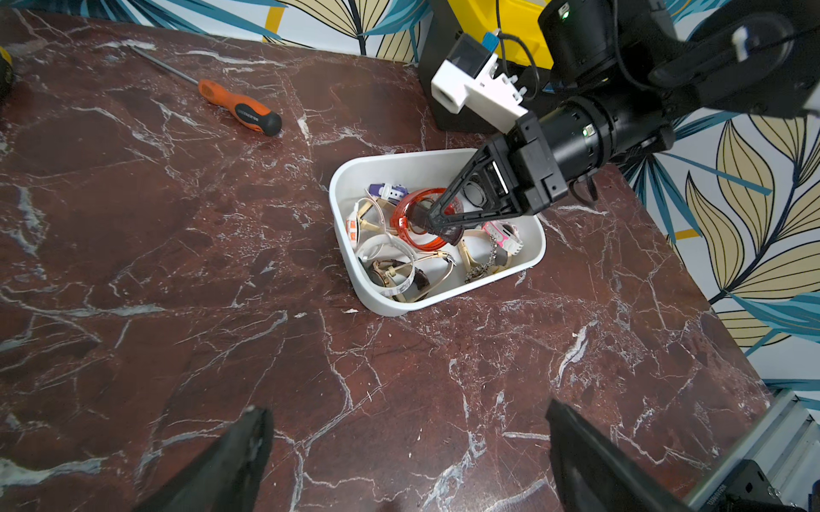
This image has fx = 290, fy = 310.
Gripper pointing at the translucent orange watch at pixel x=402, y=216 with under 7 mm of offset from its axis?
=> no
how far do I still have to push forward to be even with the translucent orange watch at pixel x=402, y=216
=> Only counting the approach direction, the translucent orange watch at pixel x=402, y=216 is forward of the fingertip plane by 22.7 cm.
